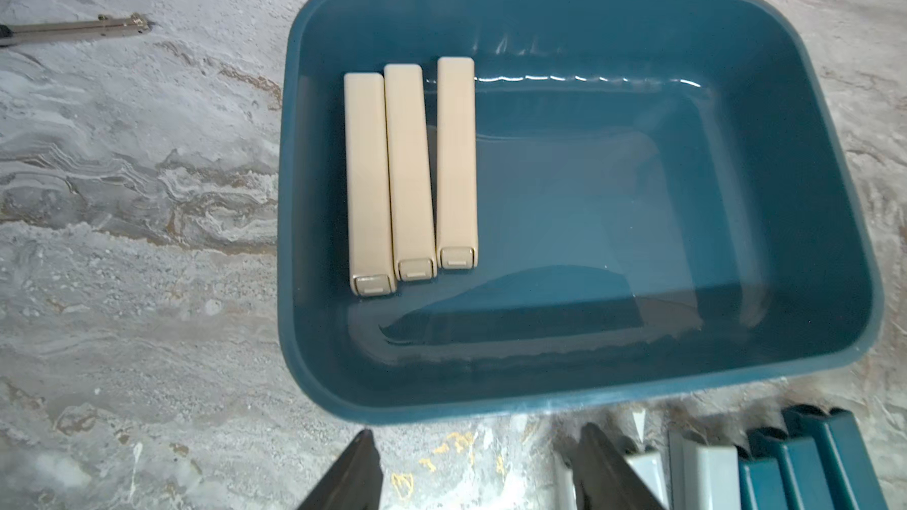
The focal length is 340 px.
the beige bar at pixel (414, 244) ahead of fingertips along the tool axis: 13 centimeters
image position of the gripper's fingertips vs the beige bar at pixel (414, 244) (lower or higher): Lower
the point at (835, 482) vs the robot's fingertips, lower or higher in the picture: Lower
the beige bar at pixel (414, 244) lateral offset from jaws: Left by 4 centimeters
